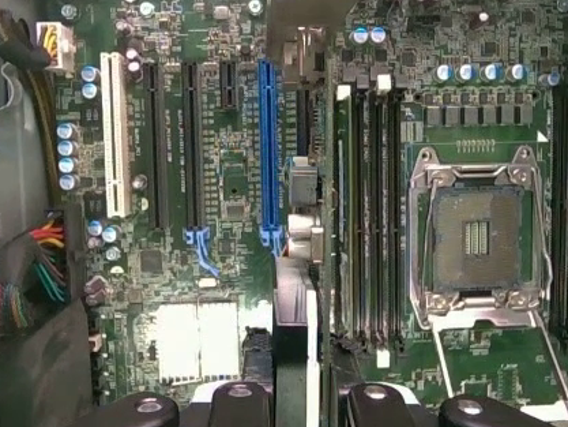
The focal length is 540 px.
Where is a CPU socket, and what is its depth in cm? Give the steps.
Location: (478, 248)
Edge pixels: (475, 164), (481, 317)
Apparent span = √((481 − 475)² + (317 − 164)²) = 153 px
Physical span ≈ 8.5 cm
Distance from the camera = focal length × physical span / apparent span = 540 × 8.5 / 153 = 30.0 cm
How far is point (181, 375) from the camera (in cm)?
30.1
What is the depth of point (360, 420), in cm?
9.4
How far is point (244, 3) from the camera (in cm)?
29.0
